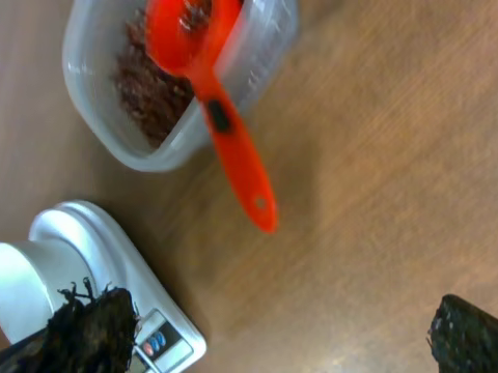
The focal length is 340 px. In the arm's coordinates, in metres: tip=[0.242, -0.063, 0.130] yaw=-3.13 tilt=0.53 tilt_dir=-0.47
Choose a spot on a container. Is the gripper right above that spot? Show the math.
Container: pixel (94, 41)
Going straight down, the gripper lands at: (392, 202)
Gap right in the image ≈ -0.188 m
Gap up in the image ≈ 0.104 m
Image right, in the arm's axes = (cos(yaw), sin(yaw)) = (cos(-3.13), sin(-3.13)) = (-1.000, -0.012)
Image up, in the arm's axes = (-sin(yaw), cos(yaw)) = (0.012, -1.000)
Move = gap right * image right + gap up * image up = -0.188 * (-1.000, -0.012) + 0.104 * (0.012, -1.000) = (0.189, -0.102) m
Target = tip + move = (0.242, -0.063) + (0.189, -0.102) = (0.431, -0.165) m
Distance to move = sqrt(0.189^2 + (-0.102)^2) = 0.215 m
Lined up (within 0.02 m)? 0.215 >= 0.02, so no
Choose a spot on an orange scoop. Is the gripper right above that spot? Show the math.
Orange scoop: pixel (184, 45)
Going straight down, the gripper lands at: (392, 202)
Gap right in the image ≈ -0.105 m
Gap up in the image ≈ 0.094 m
Image right, in the arm's axes = (cos(yaw), sin(yaw)) = (cos(-3.13), sin(-3.13)) = (-1.000, -0.012)
Image up, in the arm's axes = (-sin(yaw), cos(yaw)) = (0.012, -1.000)
Move = gap right * image right + gap up * image up = -0.105 * (-1.000, -0.012) + 0.094 * (0.012, -1.000) = (0.106, -0.093) m
Target = tip + move = (0.242, -0.063) + (0.106, -0.093) = (0.348, -0.156) m
Distance to move = sqrt(0.106^2 + (-0.093)^2) = 0.141 m
Lined up (within 0.02 m)? 0.141 >= 0.02, so no
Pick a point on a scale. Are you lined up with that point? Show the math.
Scale: pixel (76, 223)
Going straight down, the gripper lands at: (392, 202)
Gap right in the image ≈ -0.290 m
Gap up in the image ≈ -0.047 m
Image right, in the arm's axes = (cos(yaw), sin(yaw)) = (cos(-3.13), sin(-3.13)) = (-1.000, -0.012)
Image up, in the arm's axes = (-sin(yaw), cos(yaw)) = (0.012, -1.000)
Move = gap right * image right + gap up * image up = -0.290 * (-1.000, -0.012) + (-0.047) * (0.012, -1.000) = (0.289, 0.050) m
Target = tip + move = (0.242, -0.063) + (0.289, 0.050) = (0.531, -0.013) m
Distance to move = sqrt(0.289^2 + 0.050^2) = 0.293 m
Lined up (within 0.02 m)? 0.293 >= 0.02, so no
